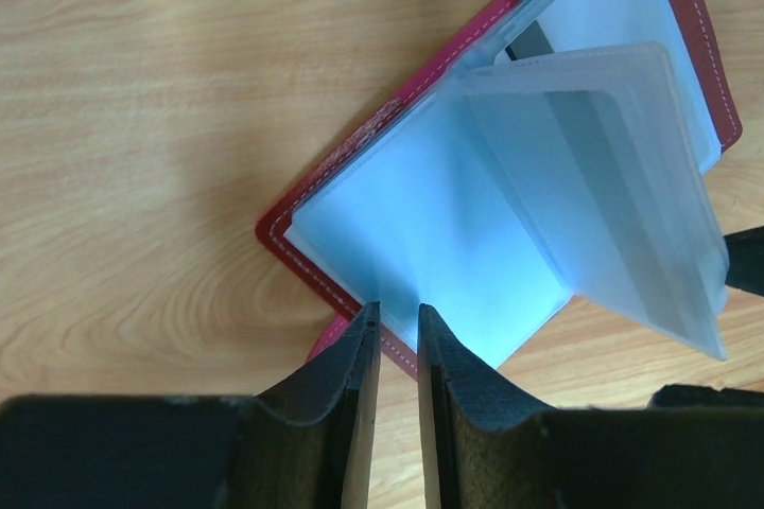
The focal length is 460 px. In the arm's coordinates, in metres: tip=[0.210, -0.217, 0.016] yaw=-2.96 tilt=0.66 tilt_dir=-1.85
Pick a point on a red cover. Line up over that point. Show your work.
Red cover: pixel (342, 302)
Where the gripper would land: (395, 309)
Error right in the picture ~ -0.018 m
Error up in the picture ~ 0.003 m
Picture right, in the arm's axes = (cos(yaw), sin(yaw)) = (cos(-2.96), sin(-2.96)) = (-0.984, -0.181)
Picture up, in the arm's axes = (-sin(yaw), cos(yaw)) = (0.181, -0.984)
Move = error right * picture right + error up * picture up = -0.018 * (-0.984, -0.181) + 0.003 * (0.181, -0.984) = (0.018, 0.000) m
New position = tip + move = (0.210, -0.217) + (0.018, 0.000) = (0.228, -0.217) m
Length of the move = sqrt(0.018**2 + 0.000**2) = 0.018 m
Lined up before moving (within 0.02 m)? 0.018 < 0.02, so yes
